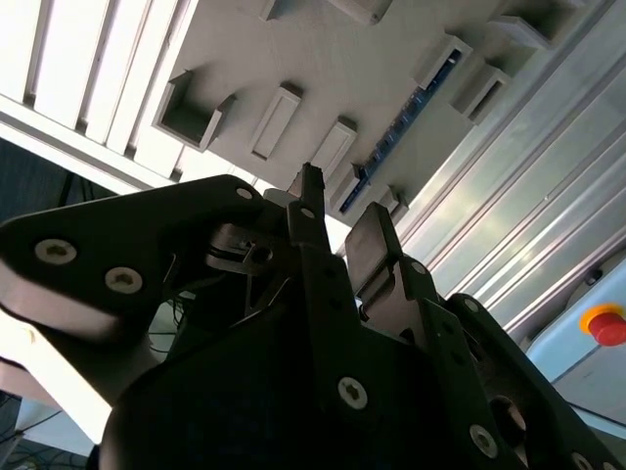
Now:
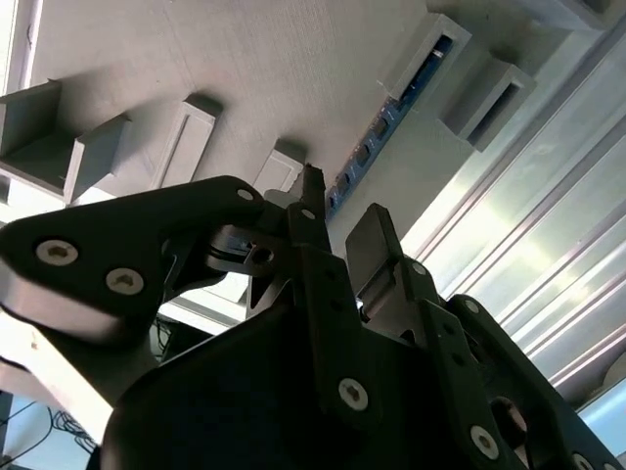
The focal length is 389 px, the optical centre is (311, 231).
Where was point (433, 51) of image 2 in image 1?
[448, 59]
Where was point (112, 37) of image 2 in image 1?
[234, 42]
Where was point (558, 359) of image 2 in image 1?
[532, 292]
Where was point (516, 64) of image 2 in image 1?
[501, 68]
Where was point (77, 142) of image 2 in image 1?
[217, 111]
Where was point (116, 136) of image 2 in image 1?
[227, 110]
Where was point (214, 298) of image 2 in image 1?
hidden
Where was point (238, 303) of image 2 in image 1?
hidden
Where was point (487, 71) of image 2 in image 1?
[482, 73]
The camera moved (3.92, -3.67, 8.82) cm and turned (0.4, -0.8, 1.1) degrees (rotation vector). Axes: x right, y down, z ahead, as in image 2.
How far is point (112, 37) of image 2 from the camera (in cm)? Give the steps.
Match in image 1: (234, 42)
Lens distortion: small
Corrected for the turn = (234, 42) rotated by (-0.4, 0.8, -1.1) degrees = (236, 47)
Disparity in x = 236 − 112 = 124 px
Pixels from centre = 236 − 311 = -75 px
Depth = (focal length × move right − pixels from centre × move ahead) ÷ disparity = (389 × 3.92 − (-75) × 8.82) ÷ 124 = (1524.88 − (-661.5)) ÷ 124 = 2186.38 ÷ 124 = 17.6 cm
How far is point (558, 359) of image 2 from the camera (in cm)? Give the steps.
Match in image 1: (532, 292)
Lens distortion: small
Corrected for the turn = (532, 292) rotated by (-0.4, 0.8, -1.1) degrees = (541, 291)
Disparity in y = 291 − 359 = -68 px
Pixels from centre = 291 − 231 = 60 px
Depth = (focal length × move down − pixels from centre × move ahead) ÷ disparity = (389 × (-3.67) − 60 × 8.82) ÷ (-68) = (-1427.63 − 529.2) ÷ (-68) = -1956.83 ÷ (-68) = 28.8 cm
